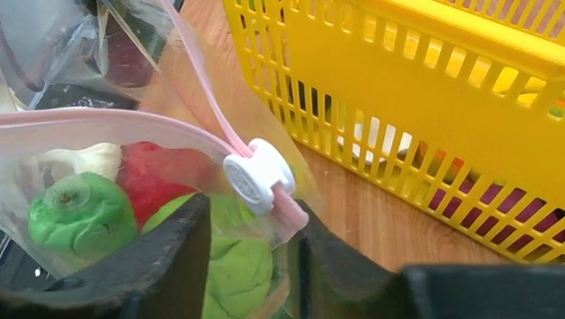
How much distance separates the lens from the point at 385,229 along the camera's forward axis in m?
0.427

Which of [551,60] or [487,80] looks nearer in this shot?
[551,60]

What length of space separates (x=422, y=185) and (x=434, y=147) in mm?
86

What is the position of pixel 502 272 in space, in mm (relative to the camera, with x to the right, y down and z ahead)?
(17, 9, 34)

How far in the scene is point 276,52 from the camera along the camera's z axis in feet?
1.264

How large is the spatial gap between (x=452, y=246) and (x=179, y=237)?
37.0 cm

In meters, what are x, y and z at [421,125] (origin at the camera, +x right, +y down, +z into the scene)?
(0.108, -0.027, 0.338)

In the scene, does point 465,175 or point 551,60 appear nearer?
point 551,60

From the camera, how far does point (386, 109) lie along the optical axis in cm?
34.9

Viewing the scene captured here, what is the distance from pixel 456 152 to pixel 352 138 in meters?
0.100

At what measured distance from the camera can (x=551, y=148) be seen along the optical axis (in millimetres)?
280

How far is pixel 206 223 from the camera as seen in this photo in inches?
5.42

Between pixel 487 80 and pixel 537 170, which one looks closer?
pixel 487 80

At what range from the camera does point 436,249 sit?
415 millimetres

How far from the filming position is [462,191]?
0.370 metres

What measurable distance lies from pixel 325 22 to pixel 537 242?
0.811 feet

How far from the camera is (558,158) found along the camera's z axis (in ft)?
0.923
